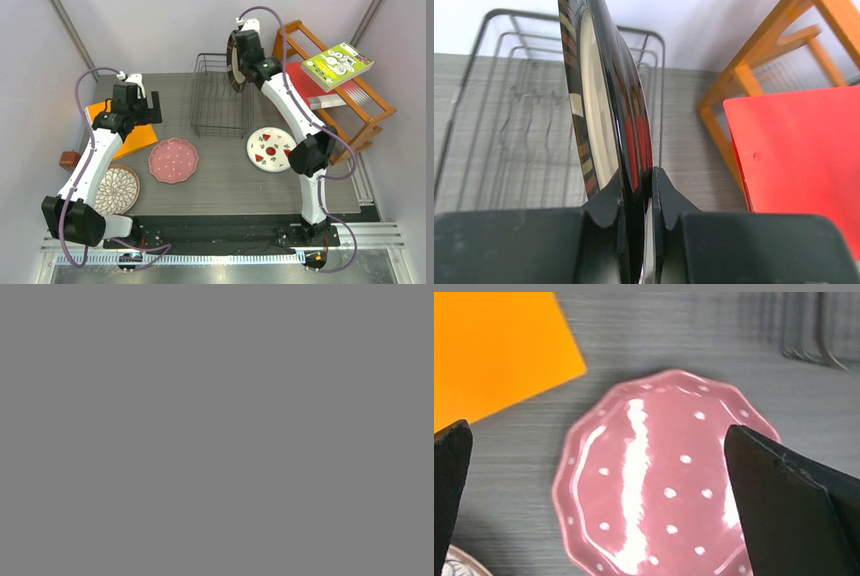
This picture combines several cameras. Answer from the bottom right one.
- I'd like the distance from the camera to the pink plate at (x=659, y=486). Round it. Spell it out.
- thirty-six centimetres
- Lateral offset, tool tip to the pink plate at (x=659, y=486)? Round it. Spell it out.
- four centimetres right
